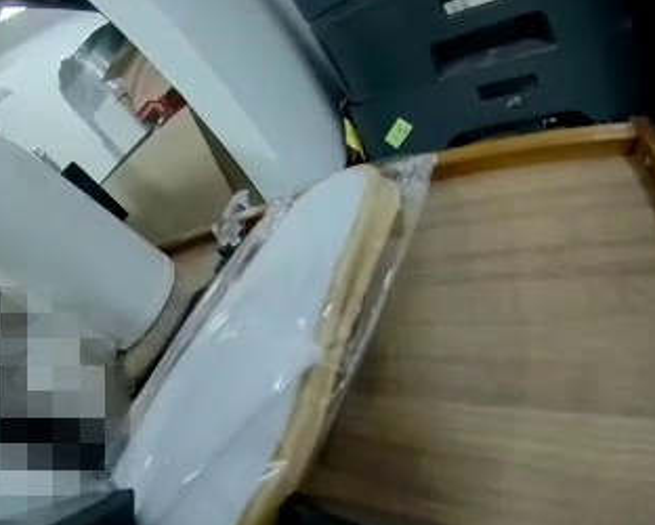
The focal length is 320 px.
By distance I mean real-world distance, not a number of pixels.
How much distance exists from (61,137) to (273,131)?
10.190 ft

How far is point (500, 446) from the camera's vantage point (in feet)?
0.351

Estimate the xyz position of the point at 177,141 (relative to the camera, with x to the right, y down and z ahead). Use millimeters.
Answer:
(-306, -279, 650)

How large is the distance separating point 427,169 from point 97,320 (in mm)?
316

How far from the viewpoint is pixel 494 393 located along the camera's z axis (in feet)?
0.400

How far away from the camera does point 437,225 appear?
0.197 m

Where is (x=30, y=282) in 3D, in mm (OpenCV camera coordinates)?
(-269, 2, 213)

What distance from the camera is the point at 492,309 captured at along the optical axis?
147 millimetres

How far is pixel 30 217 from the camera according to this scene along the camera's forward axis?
0.690 ft

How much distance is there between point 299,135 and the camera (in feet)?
2.445

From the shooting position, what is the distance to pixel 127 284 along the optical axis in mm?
284

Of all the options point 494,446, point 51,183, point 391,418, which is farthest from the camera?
point 51,183

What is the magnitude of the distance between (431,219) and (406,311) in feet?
0.212

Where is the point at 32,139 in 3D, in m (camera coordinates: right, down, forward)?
(-2.583, -1.377, 2.185)

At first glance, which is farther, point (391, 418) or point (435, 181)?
point (435, 181)

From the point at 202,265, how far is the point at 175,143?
18.77 inches

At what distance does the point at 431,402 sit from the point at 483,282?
6.4cm

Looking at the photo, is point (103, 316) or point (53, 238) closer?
point (53, 238)

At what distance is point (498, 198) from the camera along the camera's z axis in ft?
0.623

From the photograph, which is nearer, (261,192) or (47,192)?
(47,192)

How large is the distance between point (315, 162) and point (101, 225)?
0.581m

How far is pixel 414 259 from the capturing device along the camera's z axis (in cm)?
18.8

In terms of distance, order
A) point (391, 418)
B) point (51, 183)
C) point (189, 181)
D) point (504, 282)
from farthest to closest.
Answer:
1. point (189, 181)
2. point (51, 183)
3. point (504, 282)
4. point (391, 418)
